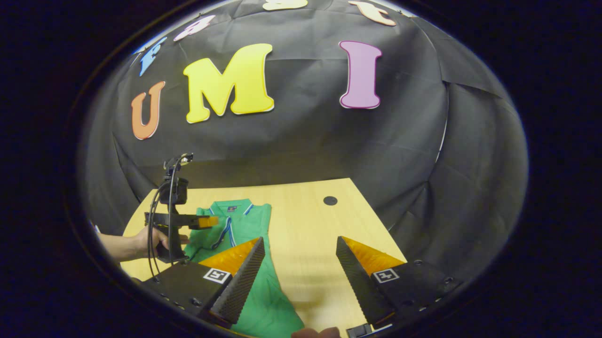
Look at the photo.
Relative to the camera, the spot at pixel 386,183 sits at a depth of 63.6 centimetres.
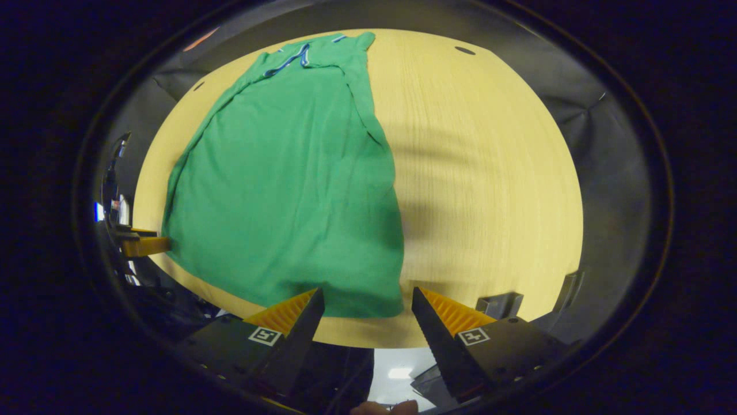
Relative to the camera, the spot at pixel 335,171 sits at a depth of 16.3 centimetres.
